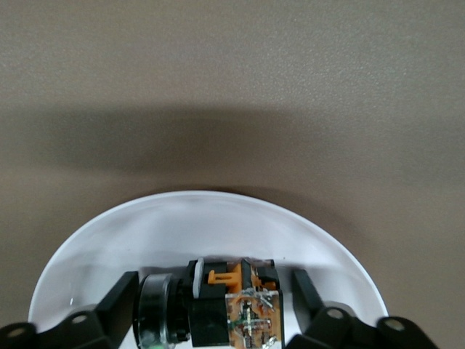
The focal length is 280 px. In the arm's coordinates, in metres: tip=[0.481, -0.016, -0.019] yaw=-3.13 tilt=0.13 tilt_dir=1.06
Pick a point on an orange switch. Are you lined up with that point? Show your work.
Orange switch: at (226, 306)
Spot straight below the gripper: (215, 278)
Gap right in the picture ≈ 0.010 m
Gap up in the picture ≈ 0.013 m (measured in the arm's xy plane; from this camera angle, the point appears below the landing spot)
Picture right, in the arm's axes = (cos(yaw), sin(yaw)) = (cos(-3.13), sin(-3.13)) = (-1.000, -0.012)
Picture up, in the arm's axes = (-sin(yaw), cos(yaw)) = (0.012, -1.000)
Move = gap right * picture right + gap up * picture up = 0.010 * (-1.000, -0.012) + 0.013 * (0.012, -1.000) = (-0.010, -0.013) m
Target = tip + move = (0.481, -0.016) + (-0.010, -0.013) = (0.471, -0.029) m
Length of the move = sqrt((-0.010)^2 + (-0.013)^2) = 0.016 m
Lined up (within 0.02 m)? 0.016 < 0.02, so yes
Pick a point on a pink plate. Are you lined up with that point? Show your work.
Pink plate: at (219, 219)
Spot straight below the gripper: (215, 278)
Gap right in the picture ≈ 0.006 m
Gap up in the picture ≈ 0.045 m
Picture right, in the arm's axes = (cos(yaw), sin(yaw)) = (cos(-3.13), sin(-3.13)) = (-1.000, -0.012)
Picture up, in the arm's axes = (-sin(yaw), cos(yaw)) = (0.012, -1.000)
Move = gap right * picture right + gap up * picture up = 0.006 * (-1.000, -0.012) + 0.045 * (0.012, -1.000) = (-0.005, -0.045) m
Target = tip + move = (0.481, -0.016) + (-0.005, -0.045) = (0.476, -0.061) m
Length of the move = sqrt((-0.005)^2 + (-0.045)^2) = 0.045 m
Lined up (within 0.02 m)? 0.045 >= 0.02, so no
